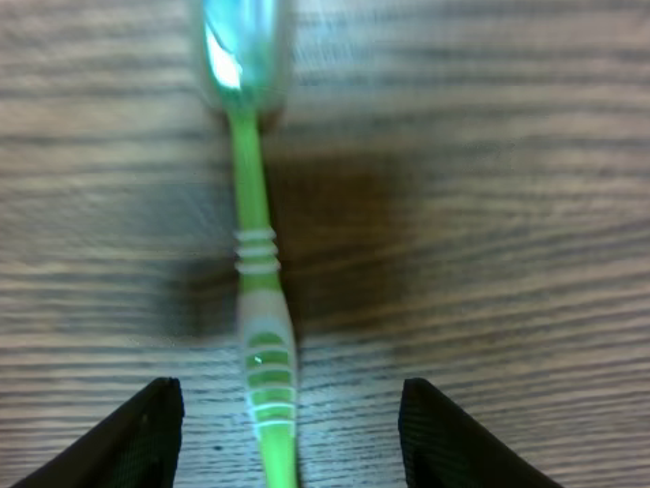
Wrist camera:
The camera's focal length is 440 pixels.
Compute the depth of the spot at (x=12, y=81) in camera coordinates.
I'd estimate 0.090 m.
So how far away from us is the spot at (x=342, y=191) in this picture?
Around 0.102 m.
Tell me how far into the scene the spot at (x=616, y=158) sits, measured from the camera.
It's 0.104 m away.
The spot at (x=213, y=364) — depth?
It's about 0.110 m away.
Kindly provide the distance between the spot at (x=12, y=81) and the spot at (x=517, y=262).
Best guess: 0.122 m.
distance camera the spot at (x=517, y=262)
Somewhere near 0.109 m.
Determine the distance from the spot at (x=616, y=158) to the spot at (x=147, y=243).
It's about 0.108 m.
i need the depth for the spot at (x=147, y=243)
I'd estimate 0.101 m.
